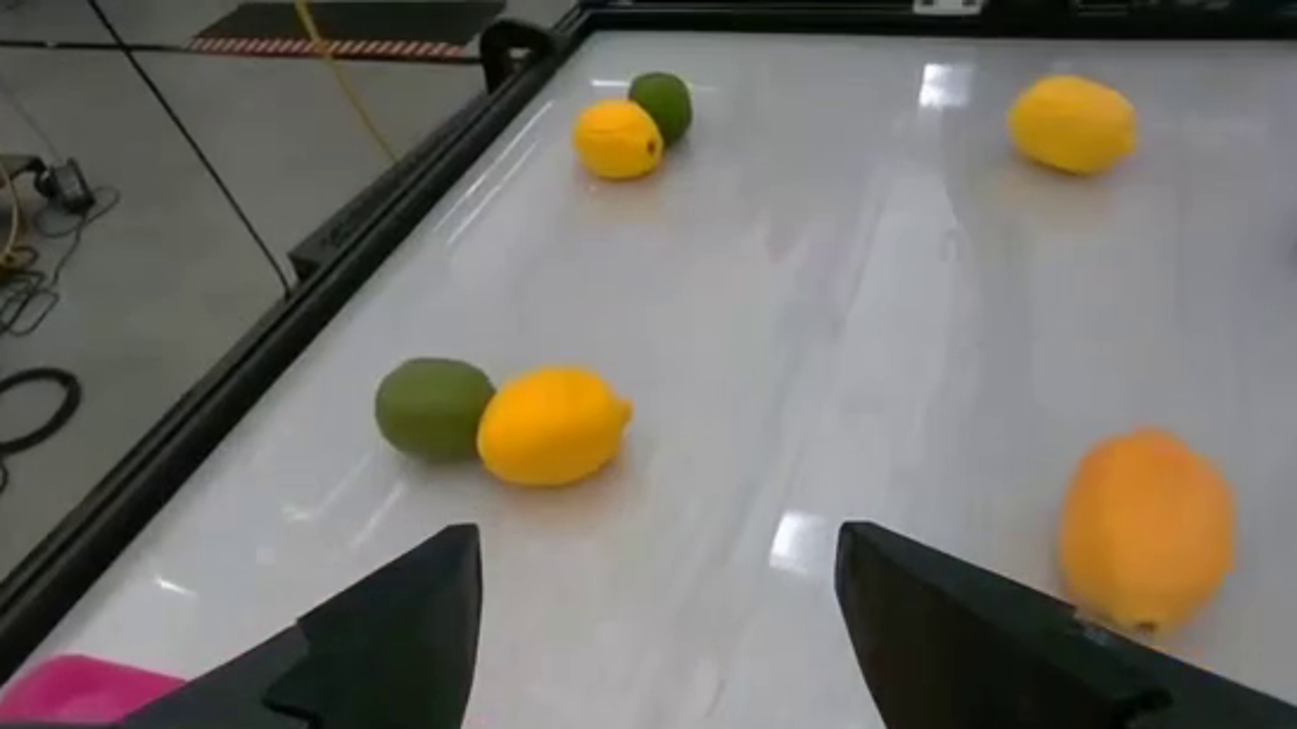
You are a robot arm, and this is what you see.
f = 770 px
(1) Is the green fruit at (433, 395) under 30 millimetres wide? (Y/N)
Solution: N
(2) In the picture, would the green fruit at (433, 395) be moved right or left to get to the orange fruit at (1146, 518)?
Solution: Right
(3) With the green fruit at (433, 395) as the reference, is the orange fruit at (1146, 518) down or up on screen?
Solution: Down
